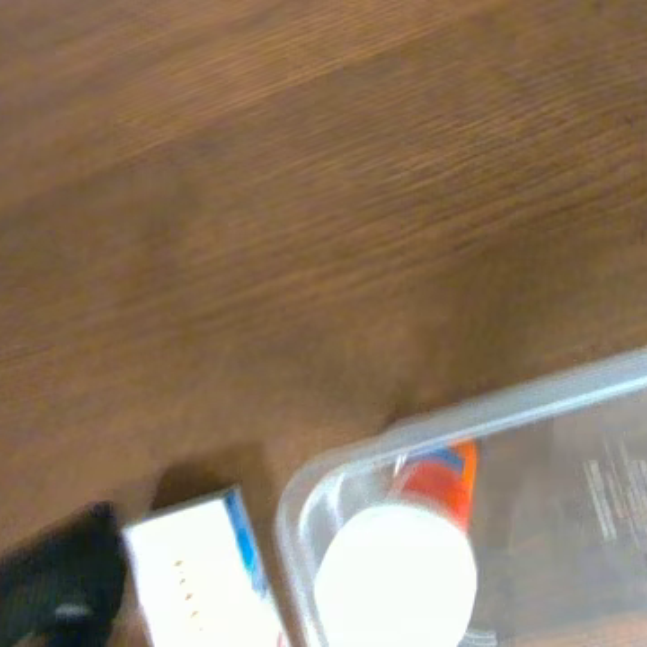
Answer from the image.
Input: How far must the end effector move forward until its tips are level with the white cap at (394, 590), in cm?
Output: 2.0 cm
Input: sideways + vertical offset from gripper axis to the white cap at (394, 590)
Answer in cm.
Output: left: 0.1 cm; down: 3.8 cm
